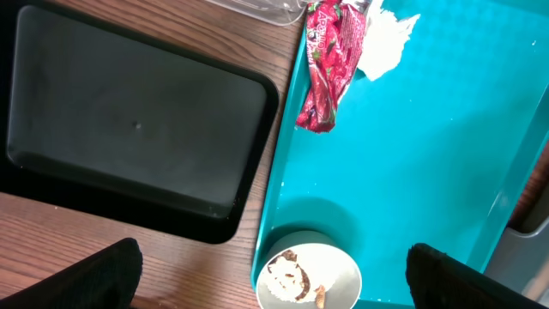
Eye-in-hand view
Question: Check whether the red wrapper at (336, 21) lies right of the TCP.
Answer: Yes

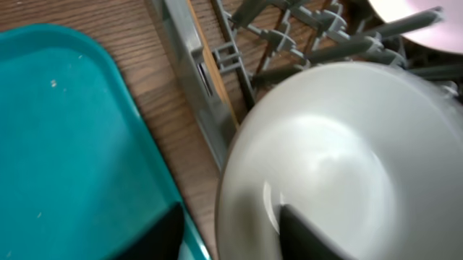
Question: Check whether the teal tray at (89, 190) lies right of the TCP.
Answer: No

